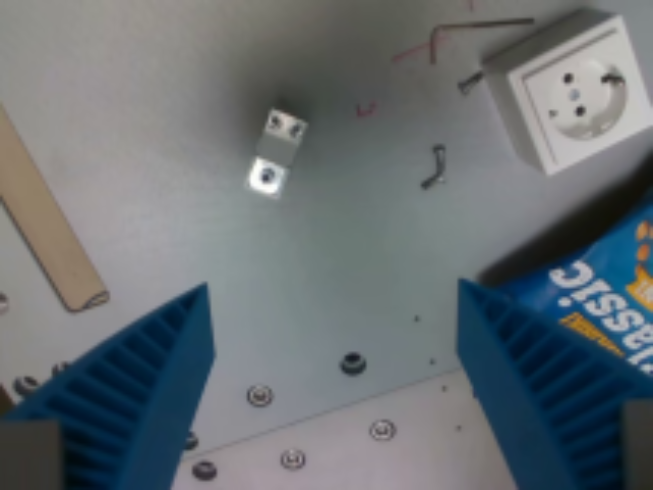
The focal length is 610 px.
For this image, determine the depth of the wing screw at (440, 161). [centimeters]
Looks like 45.1 centimetres.
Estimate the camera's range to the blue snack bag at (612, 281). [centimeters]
Roughly 45.2 centimetres.
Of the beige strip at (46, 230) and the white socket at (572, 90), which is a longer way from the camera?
The beige strip lies farther out.
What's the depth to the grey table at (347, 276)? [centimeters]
Around 49.2 centimetres.
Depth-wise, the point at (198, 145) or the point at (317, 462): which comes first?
It's the point at (198, 145).
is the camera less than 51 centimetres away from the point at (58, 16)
yes
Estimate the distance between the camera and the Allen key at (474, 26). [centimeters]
41.4 centimetres.
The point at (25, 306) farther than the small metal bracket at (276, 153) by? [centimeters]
7.1 centimetres.
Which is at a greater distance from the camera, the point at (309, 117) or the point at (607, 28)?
The point at (309, 117) is further away.
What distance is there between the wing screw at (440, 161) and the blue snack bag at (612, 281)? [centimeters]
I get 15.2 centimetres.
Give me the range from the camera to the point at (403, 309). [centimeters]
Maybe 50.8 centimetres.
